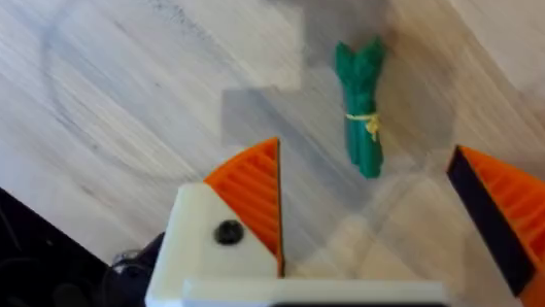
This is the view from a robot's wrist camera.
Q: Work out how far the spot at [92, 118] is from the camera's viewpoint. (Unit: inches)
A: 11.8
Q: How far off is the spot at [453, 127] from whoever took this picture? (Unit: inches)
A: 11.8
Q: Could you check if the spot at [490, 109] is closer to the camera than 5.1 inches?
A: Nope.
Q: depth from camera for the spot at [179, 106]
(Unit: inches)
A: 11.7
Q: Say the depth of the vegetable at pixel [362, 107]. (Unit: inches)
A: 10.7
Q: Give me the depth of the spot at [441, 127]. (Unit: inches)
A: 11.8
